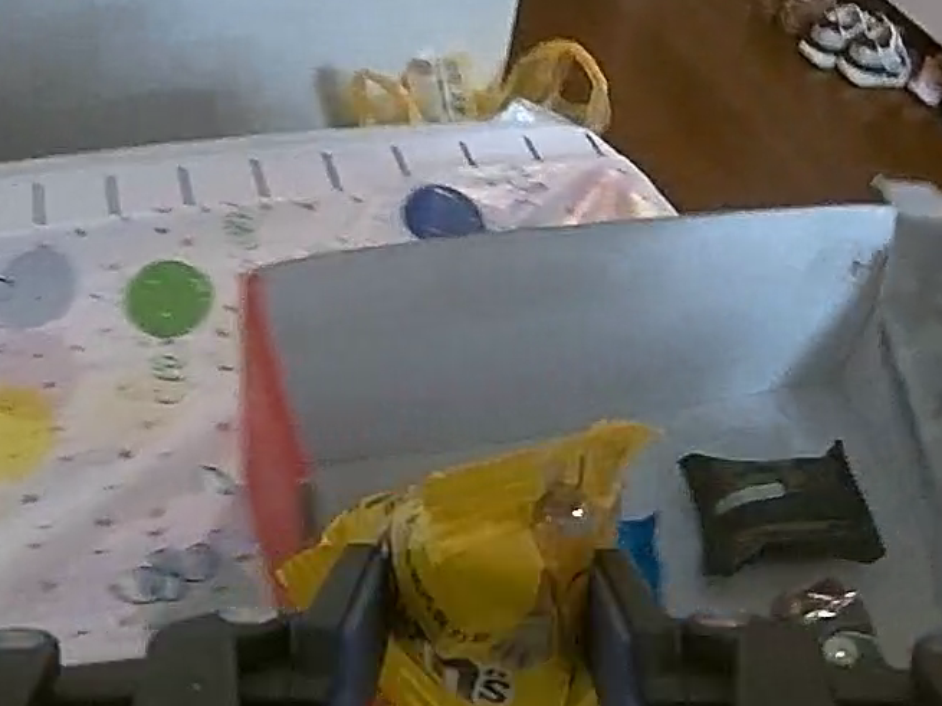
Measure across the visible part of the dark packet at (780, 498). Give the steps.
Real size ≈ 4.1 cm
Edges: (777, 459), (786, 564)
Size in pixels = √((786 − 777)² + (564 − 459)²) = 105 px
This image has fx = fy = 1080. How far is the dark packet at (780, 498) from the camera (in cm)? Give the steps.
Distance from the camera = focal length × real size / size in pixels = 1080 × 4.1 / 105 = 42.2 cm
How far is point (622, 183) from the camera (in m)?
0.58
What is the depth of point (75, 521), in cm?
37.4
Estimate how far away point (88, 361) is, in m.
0.43
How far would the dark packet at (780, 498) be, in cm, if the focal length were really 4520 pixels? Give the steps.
Distance from the camera = focal length × real size / size in pixels = 4520 × 4.1 / 105 = 176.5 cm
